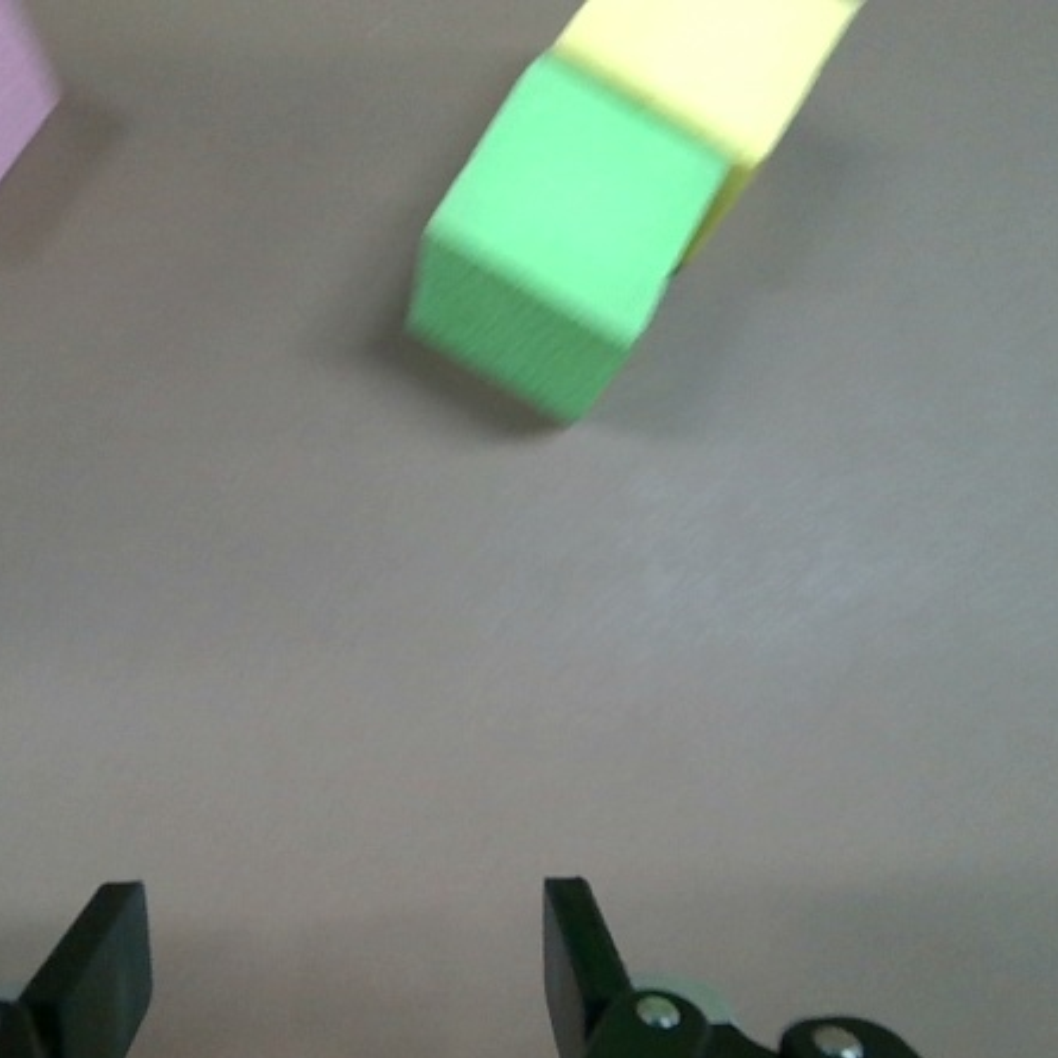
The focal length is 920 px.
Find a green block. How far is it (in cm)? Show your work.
Location: (562, 227)
Opposite edges: (480, 370), (638, 105)
Size in pixels = √((638 - 480)² + (370 - 105)²) = 309 px
Actual size ≈ 8.2 cm
Depth = focal length × actual size / size in pixels = 920 × 8.2 / 309 = 24.4 cm
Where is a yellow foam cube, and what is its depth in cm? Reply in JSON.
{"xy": [726, 70], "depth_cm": 24.5}
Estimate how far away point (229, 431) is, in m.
0.280
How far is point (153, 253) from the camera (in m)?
0.290
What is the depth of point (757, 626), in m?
0.278
